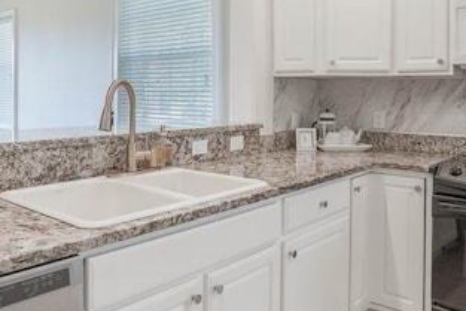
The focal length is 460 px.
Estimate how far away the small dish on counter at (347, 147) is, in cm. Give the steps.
Edges: (316, 147), (372, 147)
Real size ≈ 34.7 cm
Size in the image = 372 − 316 = 56 px
Depth = focal length × real size ÷ size in the image = 460 × 34.7 ÷ 56 = 285.0 cm
